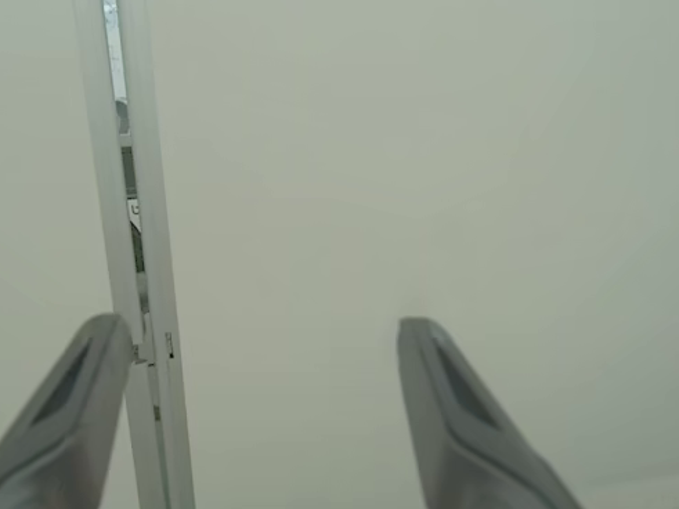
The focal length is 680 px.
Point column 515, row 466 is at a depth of eight centimetres.
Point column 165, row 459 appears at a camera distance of eighty-seven centimetres.
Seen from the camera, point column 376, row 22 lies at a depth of ninety-two centimetres.
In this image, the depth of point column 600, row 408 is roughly one hundred eight centimetres.
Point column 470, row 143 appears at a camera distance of ninety-eight centimetres.
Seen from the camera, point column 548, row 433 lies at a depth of one hundred six centimetres.
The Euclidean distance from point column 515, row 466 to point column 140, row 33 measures eighty-four centimetres.
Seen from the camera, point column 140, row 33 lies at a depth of eighty-two centimetres.
